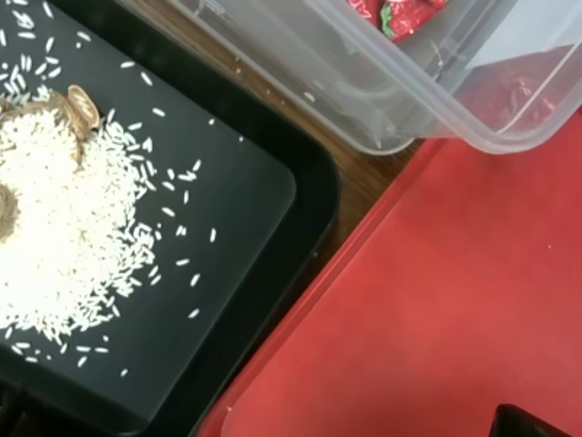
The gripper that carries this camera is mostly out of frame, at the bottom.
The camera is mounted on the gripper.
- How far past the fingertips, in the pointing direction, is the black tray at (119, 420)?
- Approx. 11.3 cm
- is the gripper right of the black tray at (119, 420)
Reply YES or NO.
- YES
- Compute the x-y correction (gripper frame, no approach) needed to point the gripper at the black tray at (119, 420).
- Left by 7.4 cm, down by 10.9 cm
